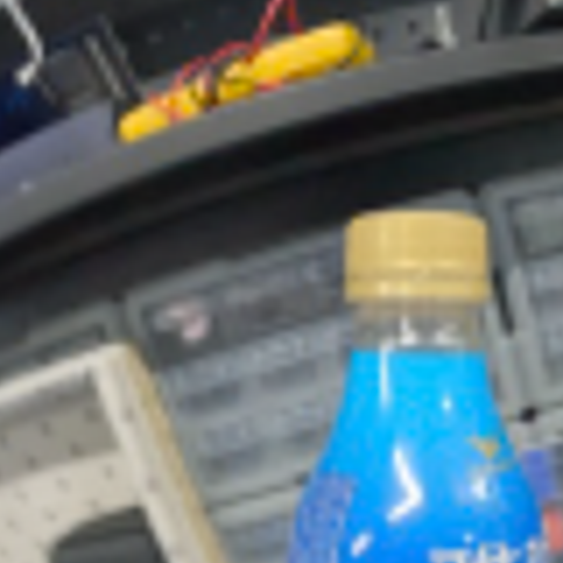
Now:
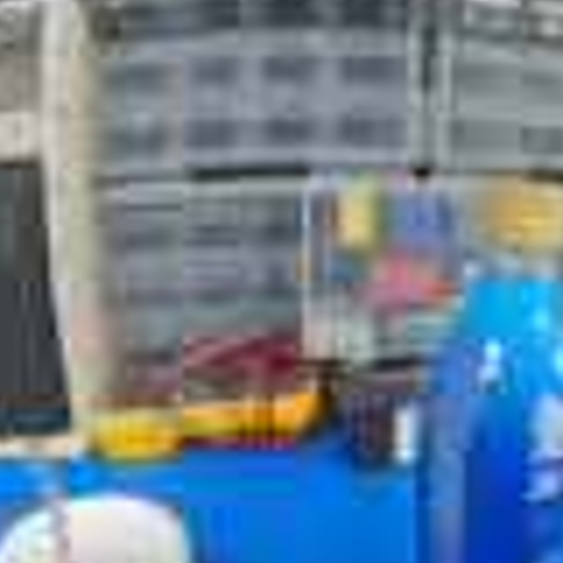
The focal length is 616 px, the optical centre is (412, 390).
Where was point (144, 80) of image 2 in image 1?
[222, 399]
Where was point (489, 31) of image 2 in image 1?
[554, 247]
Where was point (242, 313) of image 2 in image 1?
out of view
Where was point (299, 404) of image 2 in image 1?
out of view
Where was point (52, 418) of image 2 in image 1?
out of view
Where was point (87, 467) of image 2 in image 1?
out of view
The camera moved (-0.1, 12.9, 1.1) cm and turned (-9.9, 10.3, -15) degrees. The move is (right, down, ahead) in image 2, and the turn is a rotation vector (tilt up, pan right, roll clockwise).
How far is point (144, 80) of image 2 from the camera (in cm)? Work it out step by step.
Match in image 1: (222, 399)
Lens distortion: too large to triangulate
Depth: about 41.4 cm
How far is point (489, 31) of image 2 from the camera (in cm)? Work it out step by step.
Match in image 1: (554, 247)
Lens distortion: too large to triangulate
Depth: about 44.5 cm
